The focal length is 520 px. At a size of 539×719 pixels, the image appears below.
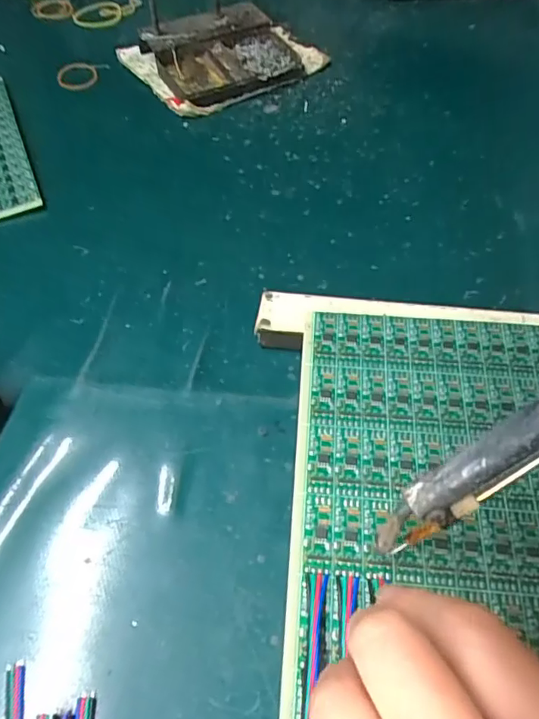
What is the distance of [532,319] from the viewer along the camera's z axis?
0.283 meters

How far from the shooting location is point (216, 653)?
20.8 centimetres

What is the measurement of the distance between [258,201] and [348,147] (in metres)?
0.091

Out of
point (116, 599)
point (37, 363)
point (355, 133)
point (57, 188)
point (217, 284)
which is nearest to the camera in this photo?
point (116, 599)

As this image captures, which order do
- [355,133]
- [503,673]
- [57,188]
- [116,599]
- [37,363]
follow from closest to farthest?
[503,673], [116,599], [37,363], [57,188], [355,133]

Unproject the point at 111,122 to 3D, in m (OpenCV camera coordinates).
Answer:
(-0.124, -0.186, 0.406)

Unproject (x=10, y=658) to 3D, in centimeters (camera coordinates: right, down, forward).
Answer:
(-10.3, 11.9, 20.5)

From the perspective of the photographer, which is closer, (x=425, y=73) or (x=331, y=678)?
(x=331, y=678)

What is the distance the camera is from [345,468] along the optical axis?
228mm

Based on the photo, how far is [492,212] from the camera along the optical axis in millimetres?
356

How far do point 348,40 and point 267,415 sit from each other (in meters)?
0.392

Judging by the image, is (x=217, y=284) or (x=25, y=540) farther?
(x=217, y=284)

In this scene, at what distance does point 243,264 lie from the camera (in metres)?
0.326

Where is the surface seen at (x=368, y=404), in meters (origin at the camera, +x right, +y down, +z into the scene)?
(0.047, 0.021, 0.245)

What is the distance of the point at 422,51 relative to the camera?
47.5 cm

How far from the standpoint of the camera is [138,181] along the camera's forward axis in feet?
1.221

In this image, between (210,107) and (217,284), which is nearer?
(217,284)

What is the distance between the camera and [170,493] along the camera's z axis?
24.3 centimetres

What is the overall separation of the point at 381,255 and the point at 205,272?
0.371ft

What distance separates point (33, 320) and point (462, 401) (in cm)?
23.6

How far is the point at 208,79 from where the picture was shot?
42.9 centimetres

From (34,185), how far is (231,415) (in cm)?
22.2

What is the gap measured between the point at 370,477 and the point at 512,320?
12.8 centimetres
